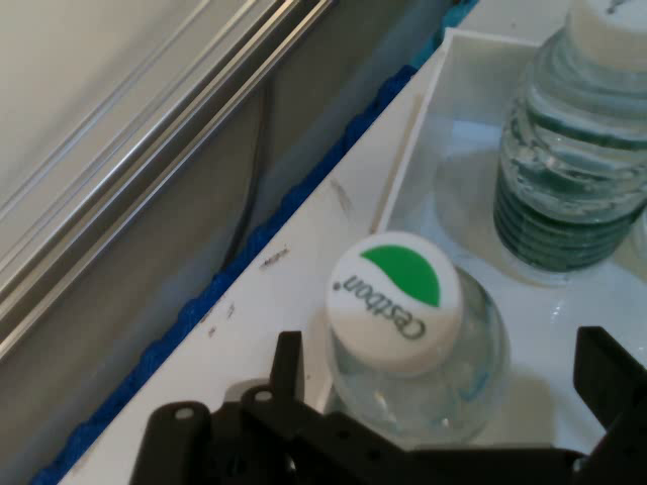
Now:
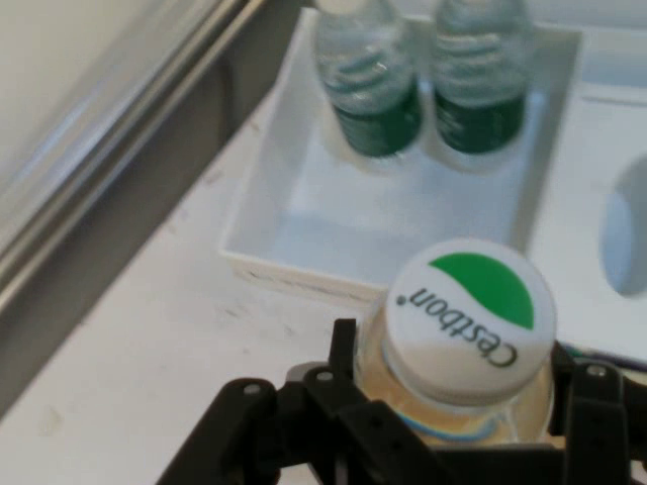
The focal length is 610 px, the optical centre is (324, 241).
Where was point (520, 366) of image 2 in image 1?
moved
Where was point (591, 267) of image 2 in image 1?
out of view
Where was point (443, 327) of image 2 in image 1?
moved
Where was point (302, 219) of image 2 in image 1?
hidden
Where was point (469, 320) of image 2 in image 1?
moved
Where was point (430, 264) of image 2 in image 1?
moved
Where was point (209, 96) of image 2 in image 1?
[250, 115]
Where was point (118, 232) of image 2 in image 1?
[122, 282]
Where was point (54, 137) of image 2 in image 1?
[47, 170]
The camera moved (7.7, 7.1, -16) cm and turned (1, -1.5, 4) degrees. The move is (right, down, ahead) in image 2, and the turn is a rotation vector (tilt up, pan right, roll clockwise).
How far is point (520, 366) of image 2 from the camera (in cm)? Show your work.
Same point in image 1: it moved, so can't triangulate
Depth by eye ≈ 12.9 cm
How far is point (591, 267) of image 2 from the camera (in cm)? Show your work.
Same point in image 1: out of view, so can't triangulate
Depth by eye ≈ 33.6 cm
